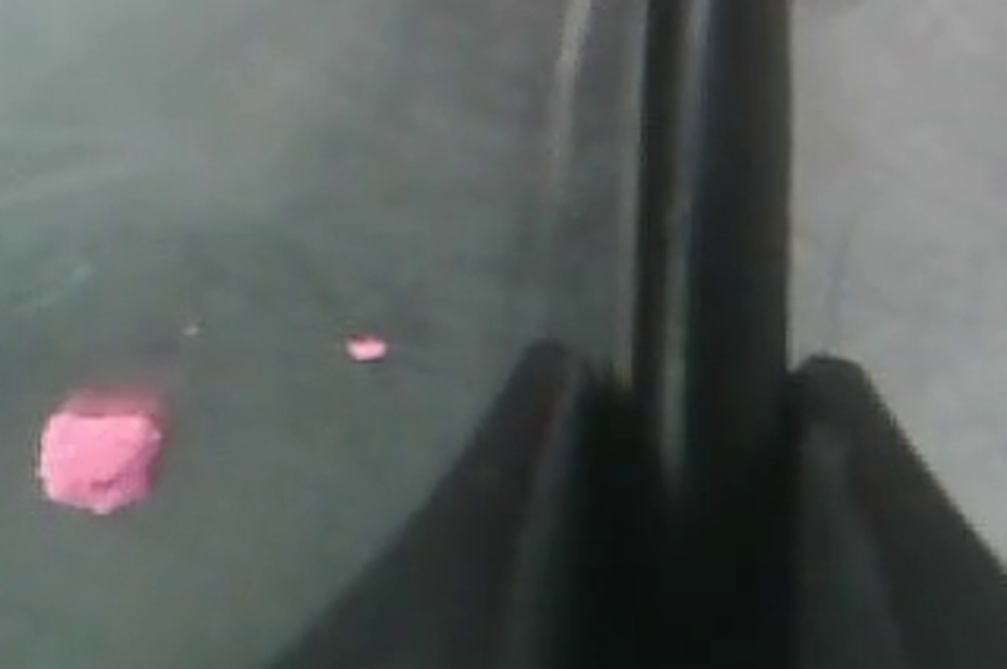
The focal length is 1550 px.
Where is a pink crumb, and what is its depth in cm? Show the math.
Pixel: (102, 440)
Edges: (101, 392), (101, 512)
Size in pixels = 512 - 392 = 120 px
Physical size ≈ 1.0 cm
Depth = focal length × physical size / size in pixels = 1550 × 1.0 / 120 = 12.9 cm
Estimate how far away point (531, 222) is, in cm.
13.8
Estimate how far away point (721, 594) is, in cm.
10.4
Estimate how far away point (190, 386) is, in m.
0.135
